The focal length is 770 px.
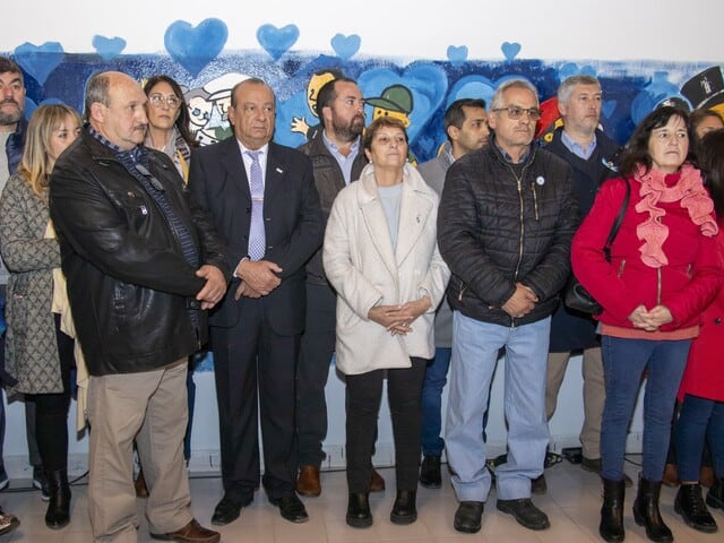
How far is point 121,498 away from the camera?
9.26 feet

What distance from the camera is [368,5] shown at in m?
3.90

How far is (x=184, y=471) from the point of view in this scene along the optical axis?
3.15 meters

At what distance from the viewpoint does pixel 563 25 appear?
4150 millimetres

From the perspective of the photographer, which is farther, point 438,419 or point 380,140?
point 438,419

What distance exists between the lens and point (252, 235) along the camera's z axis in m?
3.34

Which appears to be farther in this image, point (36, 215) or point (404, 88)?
point (404, 88)

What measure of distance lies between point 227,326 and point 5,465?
5.09ft

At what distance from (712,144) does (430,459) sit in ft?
6.36

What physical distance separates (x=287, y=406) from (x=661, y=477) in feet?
5.26

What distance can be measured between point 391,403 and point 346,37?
186cm

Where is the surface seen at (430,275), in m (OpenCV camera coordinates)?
(0.29, 0.02, 3.28)

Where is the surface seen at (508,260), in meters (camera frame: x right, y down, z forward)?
(0.60, -0.04, 3.17)

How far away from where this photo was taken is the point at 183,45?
12.4ft

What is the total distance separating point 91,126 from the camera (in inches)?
109

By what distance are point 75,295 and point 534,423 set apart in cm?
194

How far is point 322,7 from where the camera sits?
386 centimetres

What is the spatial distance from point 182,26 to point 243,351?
165 centimetres

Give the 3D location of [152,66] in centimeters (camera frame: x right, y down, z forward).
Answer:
(-103, -100, 375)

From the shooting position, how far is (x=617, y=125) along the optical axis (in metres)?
4.26
